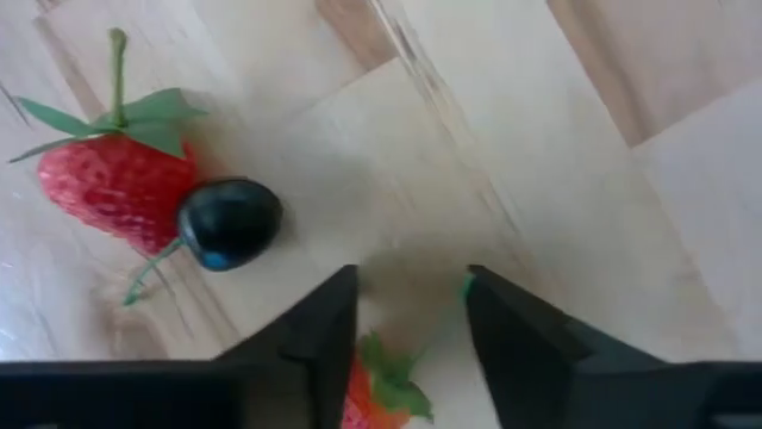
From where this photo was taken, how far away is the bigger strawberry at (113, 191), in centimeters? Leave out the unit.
8.8
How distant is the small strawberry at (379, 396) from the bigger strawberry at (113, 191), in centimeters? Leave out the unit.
8.5
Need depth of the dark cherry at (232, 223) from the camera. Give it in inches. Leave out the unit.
3.6
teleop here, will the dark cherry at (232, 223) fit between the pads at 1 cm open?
Nope
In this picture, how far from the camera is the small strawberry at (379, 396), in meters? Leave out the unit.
0.107
